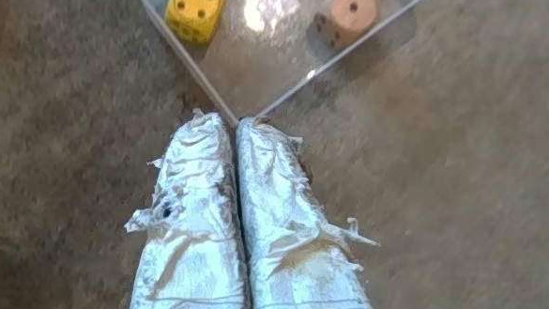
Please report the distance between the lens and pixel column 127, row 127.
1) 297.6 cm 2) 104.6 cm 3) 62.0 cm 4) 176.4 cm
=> 3
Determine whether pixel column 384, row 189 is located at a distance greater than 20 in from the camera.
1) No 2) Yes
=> 2
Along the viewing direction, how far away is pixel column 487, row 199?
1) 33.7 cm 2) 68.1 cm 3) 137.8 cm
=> 2
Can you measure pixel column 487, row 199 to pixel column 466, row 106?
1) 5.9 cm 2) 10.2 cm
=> 2
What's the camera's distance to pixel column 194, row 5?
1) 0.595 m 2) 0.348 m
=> 1
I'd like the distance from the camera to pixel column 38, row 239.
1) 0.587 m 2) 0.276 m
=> 1
